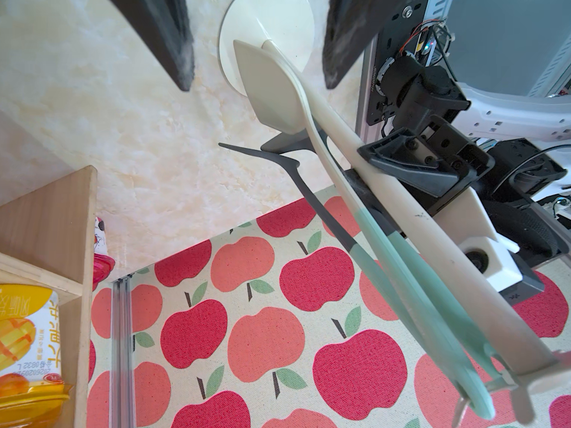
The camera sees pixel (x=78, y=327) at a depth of 25.5 cm.
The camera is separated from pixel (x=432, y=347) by 14.6 cm.
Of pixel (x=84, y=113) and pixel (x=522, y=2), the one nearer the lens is pixel (x=84, y=113).
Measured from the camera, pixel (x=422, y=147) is 21.9 cm away.
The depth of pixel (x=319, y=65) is 41.8 cm.
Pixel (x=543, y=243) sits 23.1 cm from the camera.
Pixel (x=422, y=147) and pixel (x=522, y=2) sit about 49.0 cm from each other.
